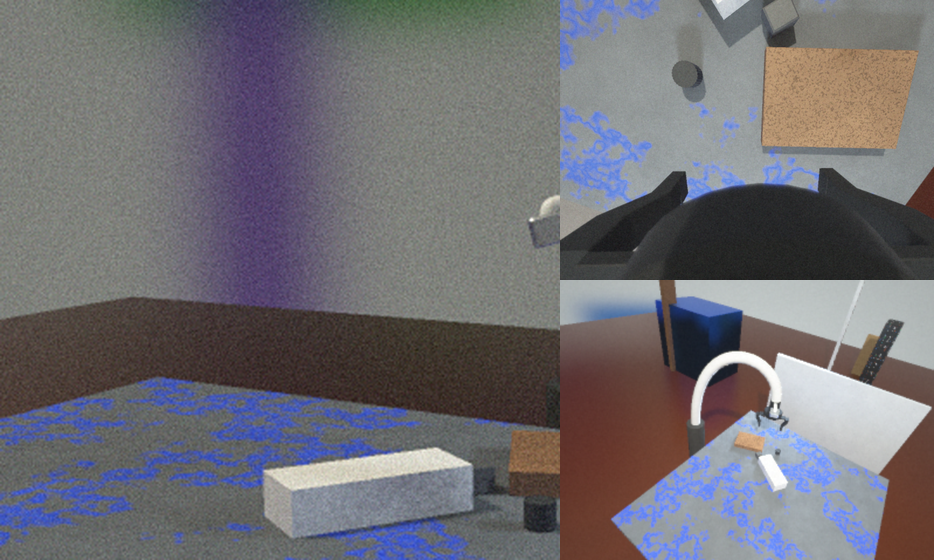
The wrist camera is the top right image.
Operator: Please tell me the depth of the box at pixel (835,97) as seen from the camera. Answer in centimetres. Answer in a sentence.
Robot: The box at pixel (835,97) has a depth from the camera of 18.0 centimetres.
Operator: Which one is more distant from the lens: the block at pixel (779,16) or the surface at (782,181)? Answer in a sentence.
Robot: For the block at pixel (779,16) versus the surface at (782,181), the deeper object is the surface at (782,181).
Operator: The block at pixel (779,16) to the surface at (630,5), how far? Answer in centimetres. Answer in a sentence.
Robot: The estimated distance from the surface at (630,5) to the block at pixel (779,16) is 13.9 centimetres.
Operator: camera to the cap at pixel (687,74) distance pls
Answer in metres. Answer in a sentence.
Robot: The cap at pixel (687,74) is at a depth of 0.176 metres.
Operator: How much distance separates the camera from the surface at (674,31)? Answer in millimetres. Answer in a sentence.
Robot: The surface at (674,31) lies at roughly 186 millimetres from the camera.
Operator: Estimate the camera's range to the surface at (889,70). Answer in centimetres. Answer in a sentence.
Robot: From the lens, the surface at (889,70) is about 17.4 centimetres away.
